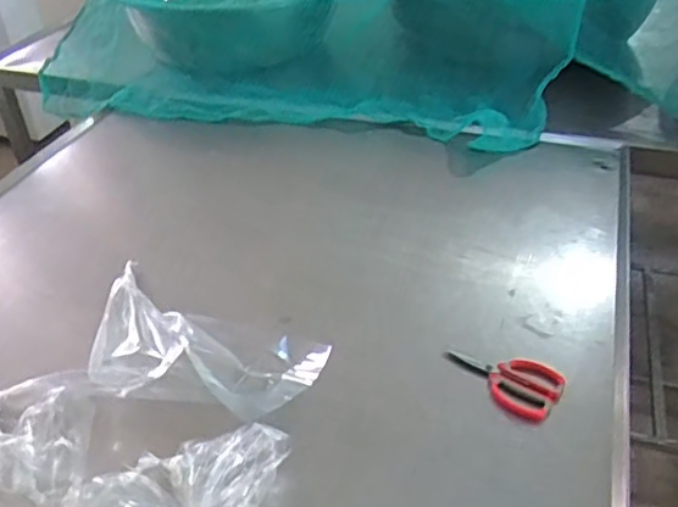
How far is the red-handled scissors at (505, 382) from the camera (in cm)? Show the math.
Opposite edges: (445, 352), (558, 401)
Real size parallel to the image plane: about 15.3 cm
Size in the image = sqrt((558 - 445)^2 + (401 - 352)^2) = 123 px
Focal length: about 700 px
Distance = focal length * real size / size in the image = 700 * 15.3 / 123 = 87.1 cm
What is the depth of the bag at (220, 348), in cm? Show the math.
Opposite edges: (107, 299), (311, 386)
Real size parallel to the image plane: about 28.2 cm
Size in the image = sqrt((311 - 107)^2 + (386 - 299)^2) = 222 px
Distance = focal length * real size / size in the image = 700 * 28.2 / 222 = 88.9 cm
